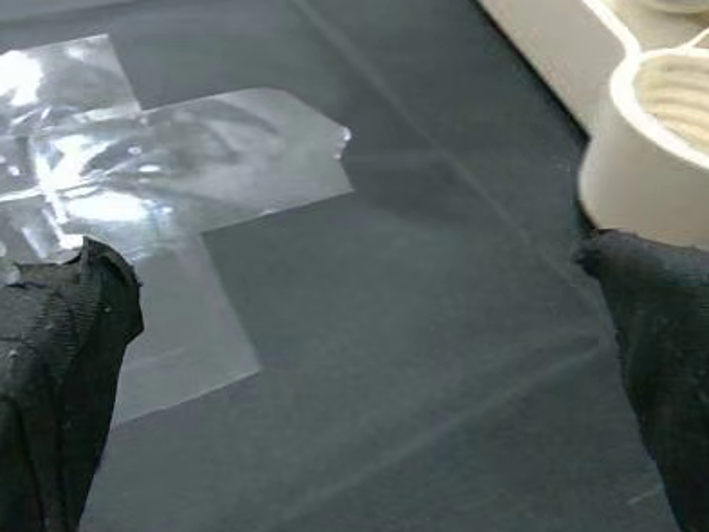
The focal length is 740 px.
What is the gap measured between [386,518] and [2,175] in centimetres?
14.7

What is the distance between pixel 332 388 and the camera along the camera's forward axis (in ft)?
0.58

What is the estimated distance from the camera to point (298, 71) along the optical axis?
258 mm

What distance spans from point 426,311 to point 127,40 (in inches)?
6.15

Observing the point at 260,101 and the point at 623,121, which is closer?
the point at 623,121

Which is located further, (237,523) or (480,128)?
(480,128)

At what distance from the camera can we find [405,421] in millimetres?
173

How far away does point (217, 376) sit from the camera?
176mm

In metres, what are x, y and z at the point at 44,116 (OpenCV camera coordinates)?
(-0.102, -0.049, 0.230)

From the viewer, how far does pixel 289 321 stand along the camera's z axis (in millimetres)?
188

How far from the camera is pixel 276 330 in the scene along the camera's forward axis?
0.610 ft

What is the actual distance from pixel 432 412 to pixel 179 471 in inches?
2.31

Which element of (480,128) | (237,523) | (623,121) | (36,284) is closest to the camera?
(36,284)

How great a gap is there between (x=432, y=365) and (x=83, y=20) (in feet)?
0.62

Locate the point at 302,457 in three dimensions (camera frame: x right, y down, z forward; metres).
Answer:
(-0.012, 0.042, 0.165)

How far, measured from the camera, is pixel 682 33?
0.24 meters

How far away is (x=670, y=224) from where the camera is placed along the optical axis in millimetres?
199

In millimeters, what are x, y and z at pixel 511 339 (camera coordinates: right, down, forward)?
(39, 19, 190)

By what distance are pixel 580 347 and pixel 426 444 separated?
0.162 ft

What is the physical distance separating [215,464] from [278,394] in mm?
22

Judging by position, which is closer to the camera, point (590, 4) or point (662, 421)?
point (662, 421)

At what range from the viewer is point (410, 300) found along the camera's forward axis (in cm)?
19.6

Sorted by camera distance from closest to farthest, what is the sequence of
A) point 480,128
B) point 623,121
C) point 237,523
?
point 237,523, point 623,121, point 480,128
